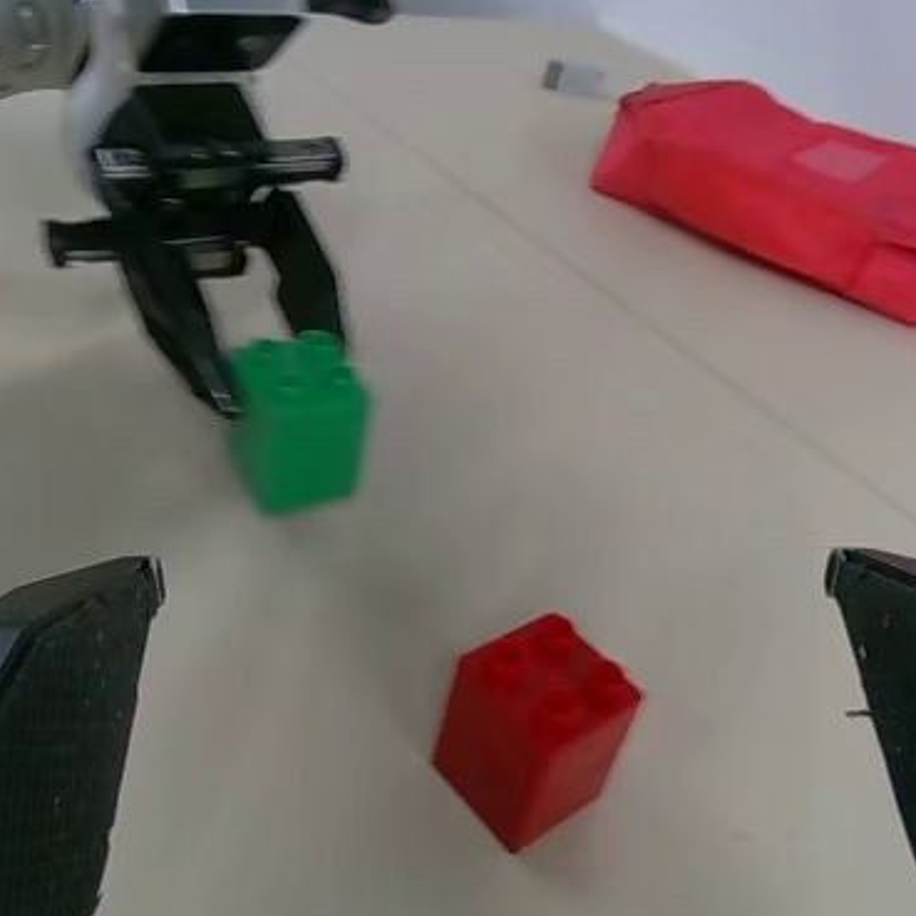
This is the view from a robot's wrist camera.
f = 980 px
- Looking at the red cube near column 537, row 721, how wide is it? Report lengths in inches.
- I'd put it at 1.9 in.
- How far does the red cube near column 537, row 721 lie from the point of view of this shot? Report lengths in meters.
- It's about 0.206 m away.
